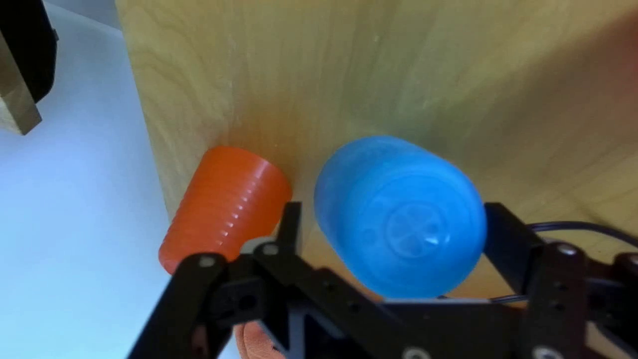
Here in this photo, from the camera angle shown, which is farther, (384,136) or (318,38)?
(384,136)

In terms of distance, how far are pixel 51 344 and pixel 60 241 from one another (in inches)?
7.10

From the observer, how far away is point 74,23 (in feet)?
3.236

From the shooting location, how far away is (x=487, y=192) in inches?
9.06

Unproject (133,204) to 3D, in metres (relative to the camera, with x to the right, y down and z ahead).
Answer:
(-0.381, 0.048, 0.739)

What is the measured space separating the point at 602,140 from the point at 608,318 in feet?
0.343

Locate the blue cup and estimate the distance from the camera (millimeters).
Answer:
(413,224), 143 millimeters

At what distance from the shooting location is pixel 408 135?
214mm

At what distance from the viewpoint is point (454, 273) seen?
0.485 feet

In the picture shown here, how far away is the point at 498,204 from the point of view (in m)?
0.154

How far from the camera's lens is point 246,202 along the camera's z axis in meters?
0.247

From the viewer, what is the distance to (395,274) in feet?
0.480

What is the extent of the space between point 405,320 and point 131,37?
219 mm

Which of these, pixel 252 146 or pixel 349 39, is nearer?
pixel 349 39

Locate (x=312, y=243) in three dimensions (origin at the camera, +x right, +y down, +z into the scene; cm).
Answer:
(-0.9, 5.9, 34.3)

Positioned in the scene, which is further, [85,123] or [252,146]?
[85,123]

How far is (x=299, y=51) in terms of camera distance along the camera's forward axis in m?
0.191

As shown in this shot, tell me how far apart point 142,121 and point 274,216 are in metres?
0.720
